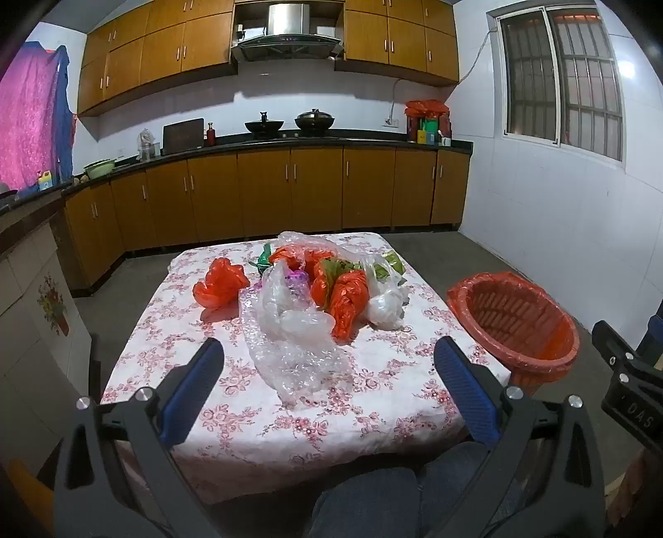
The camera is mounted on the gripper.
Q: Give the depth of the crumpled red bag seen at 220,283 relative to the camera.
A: About 37.0 centimetres.
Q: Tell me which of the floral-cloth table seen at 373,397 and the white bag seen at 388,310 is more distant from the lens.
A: The white bag.
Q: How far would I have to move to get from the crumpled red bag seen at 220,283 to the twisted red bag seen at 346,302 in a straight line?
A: About 19.6 centimetres.
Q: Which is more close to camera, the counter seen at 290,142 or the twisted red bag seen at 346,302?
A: The twisted red bag.
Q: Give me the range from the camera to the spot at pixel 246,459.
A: About 20.1 centimetres.
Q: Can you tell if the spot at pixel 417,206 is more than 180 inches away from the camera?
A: No.
